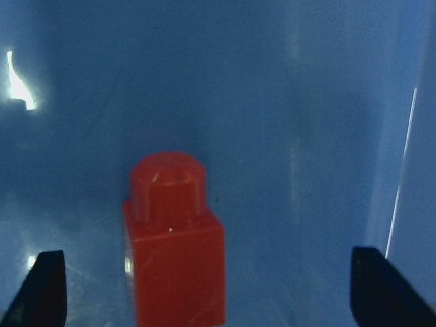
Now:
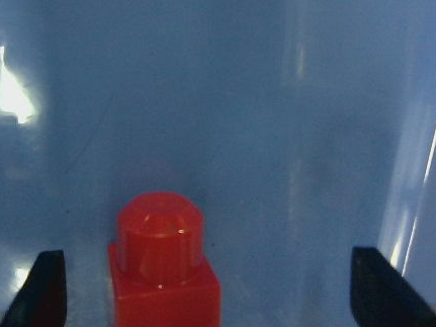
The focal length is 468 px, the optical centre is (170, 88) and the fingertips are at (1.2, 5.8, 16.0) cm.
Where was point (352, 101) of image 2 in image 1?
[339, 71]
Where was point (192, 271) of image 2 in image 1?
[198, 217]
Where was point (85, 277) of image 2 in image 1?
[101, 233]
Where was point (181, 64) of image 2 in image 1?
[181, 39]
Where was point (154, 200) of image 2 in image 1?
[162, 159]
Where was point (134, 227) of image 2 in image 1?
[145, 180]
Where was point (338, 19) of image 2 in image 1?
out of view
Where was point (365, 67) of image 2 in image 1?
[350, 41]
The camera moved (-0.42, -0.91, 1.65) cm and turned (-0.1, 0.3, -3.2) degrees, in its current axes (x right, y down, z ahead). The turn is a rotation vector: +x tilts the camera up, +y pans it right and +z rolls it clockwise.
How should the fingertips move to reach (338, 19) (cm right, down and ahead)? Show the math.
Match in image 1: out of view, so can't triangulate
Depth by eye ≈ 16.3 cm
Right of the camera = (x - centre x) * depth / focal length = (338 - 170) * 16.3 / 468 = 5.9 cm
Down from the camera = (y - centre y) * depth / focal length = (19 - 88) * 16.3 / 468 = -2.4 cm
From the fingertips = (right, down, depth) - fingertips = (5.9, -2.4, 16.3) - (1.2, 5.8, 16.0) = (4.7, -8.2, 0.3) cm
If I closed now, would that point be between the fingertips? no
